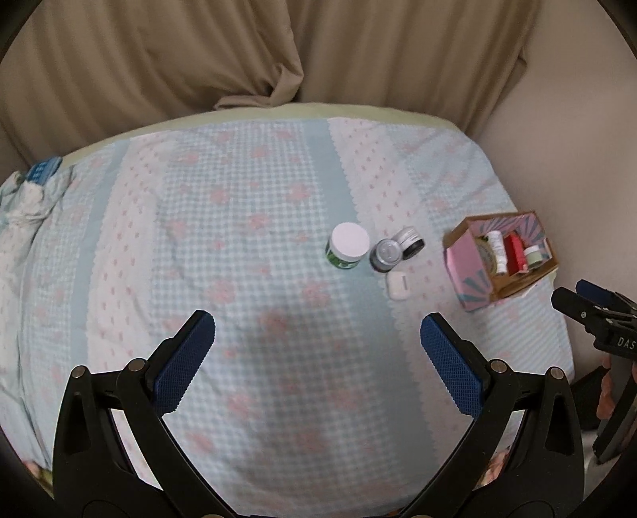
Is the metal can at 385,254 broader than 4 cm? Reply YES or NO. YES.
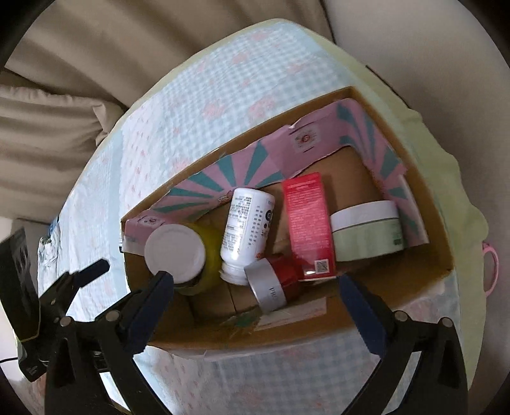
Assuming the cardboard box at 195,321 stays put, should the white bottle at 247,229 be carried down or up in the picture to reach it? Down.
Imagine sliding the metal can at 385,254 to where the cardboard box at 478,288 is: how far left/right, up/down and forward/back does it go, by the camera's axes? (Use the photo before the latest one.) 18.3 cm right / 6.6 cm down / 4.0 cm back.
